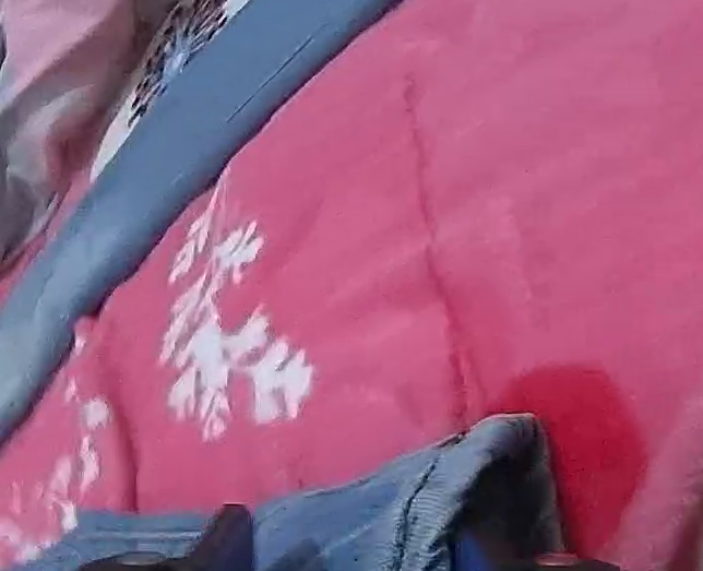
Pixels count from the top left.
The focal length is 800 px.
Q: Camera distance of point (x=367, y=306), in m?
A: 0.248 m.
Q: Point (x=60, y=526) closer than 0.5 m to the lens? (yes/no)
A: Yes.
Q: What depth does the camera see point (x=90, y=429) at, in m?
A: 0.392 m.
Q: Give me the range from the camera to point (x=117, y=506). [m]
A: 0.324 m.
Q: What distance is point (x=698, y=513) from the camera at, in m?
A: 0.141 m.
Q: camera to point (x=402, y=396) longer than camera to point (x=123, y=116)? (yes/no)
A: No.
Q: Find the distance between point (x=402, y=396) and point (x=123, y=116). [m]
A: 0.464 m.
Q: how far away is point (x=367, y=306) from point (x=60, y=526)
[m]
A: 0.224 m.
